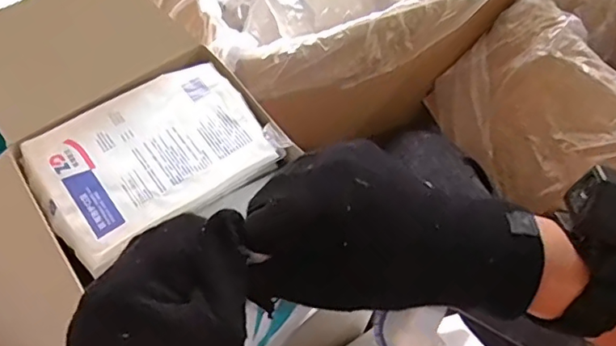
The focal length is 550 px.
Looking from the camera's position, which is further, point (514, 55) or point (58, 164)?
point (514, 55)

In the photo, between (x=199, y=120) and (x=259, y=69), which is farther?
(x=259, y=69)

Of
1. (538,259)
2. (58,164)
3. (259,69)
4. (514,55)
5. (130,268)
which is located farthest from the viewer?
(514,55)

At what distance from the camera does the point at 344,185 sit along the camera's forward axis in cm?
27.0

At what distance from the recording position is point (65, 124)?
458 mm

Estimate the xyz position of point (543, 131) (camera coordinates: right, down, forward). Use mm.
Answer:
(274, -48, 642)

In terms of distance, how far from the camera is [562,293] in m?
0.293

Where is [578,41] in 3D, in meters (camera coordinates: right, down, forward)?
(0.312, -0.151, 0.636)

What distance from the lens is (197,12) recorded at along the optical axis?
65.6cm

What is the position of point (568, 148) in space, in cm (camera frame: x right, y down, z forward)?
(28.9, -2.7, 61.2)

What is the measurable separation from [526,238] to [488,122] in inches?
16.38

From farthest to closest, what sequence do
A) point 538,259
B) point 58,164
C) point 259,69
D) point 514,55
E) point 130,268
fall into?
point 514,55 → point 259,69 → point 58,164 → point 538,259 → point 130,268

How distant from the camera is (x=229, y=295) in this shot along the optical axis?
266 mm

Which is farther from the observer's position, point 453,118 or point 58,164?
point 453,118

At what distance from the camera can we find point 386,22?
0.643 m

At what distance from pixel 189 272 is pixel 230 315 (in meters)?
0.028

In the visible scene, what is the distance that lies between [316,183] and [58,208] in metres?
0.246

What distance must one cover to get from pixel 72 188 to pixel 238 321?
0.230 m

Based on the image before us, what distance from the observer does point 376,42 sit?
64.6cm

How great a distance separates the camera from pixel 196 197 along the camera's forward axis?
1.425 feet

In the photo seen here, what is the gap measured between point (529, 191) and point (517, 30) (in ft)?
0.660

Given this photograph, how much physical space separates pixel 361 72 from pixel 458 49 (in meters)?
0.167

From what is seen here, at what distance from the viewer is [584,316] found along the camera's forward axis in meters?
0.294
